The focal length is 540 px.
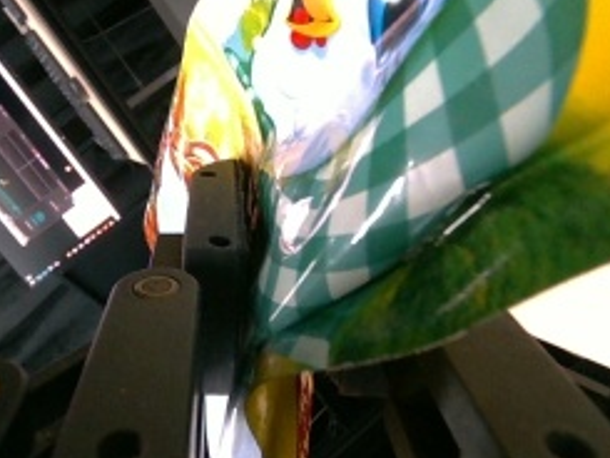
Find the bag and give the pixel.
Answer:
(461, 98)

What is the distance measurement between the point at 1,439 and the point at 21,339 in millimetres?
2117

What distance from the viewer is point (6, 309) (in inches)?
72.44

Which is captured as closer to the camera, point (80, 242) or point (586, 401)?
point (586, 401)

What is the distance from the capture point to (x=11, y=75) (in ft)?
4.79

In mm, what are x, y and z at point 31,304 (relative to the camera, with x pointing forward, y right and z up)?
(1871, -997, -278)

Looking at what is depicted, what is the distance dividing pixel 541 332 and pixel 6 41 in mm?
1767

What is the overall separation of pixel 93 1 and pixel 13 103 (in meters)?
0.51

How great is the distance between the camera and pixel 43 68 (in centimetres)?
160.2

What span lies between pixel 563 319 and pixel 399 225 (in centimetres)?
44.4

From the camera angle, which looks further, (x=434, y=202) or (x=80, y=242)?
(x=80, y=242)

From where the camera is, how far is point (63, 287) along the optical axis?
6.258ft

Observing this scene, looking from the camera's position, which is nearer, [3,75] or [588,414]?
[588,414]

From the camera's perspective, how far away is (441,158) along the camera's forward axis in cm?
6.5

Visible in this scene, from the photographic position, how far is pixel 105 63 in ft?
5.87

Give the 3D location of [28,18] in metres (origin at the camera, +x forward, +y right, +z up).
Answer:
(1.289, -0.707, 0.540)

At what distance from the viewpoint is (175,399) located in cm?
5.8

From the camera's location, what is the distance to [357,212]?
0.07m
